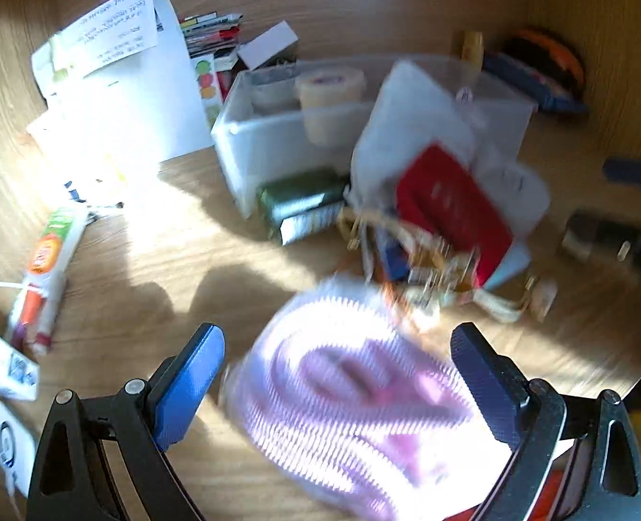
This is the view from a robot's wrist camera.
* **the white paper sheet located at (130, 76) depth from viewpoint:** 8.7 inches.
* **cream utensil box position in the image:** No cream utensil box in view.
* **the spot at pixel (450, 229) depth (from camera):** 5.2 inches.
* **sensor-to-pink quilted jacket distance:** Pink quilted jacket not found.
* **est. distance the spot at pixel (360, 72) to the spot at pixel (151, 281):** 10.1 inches.
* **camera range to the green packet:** 6.8 inches.
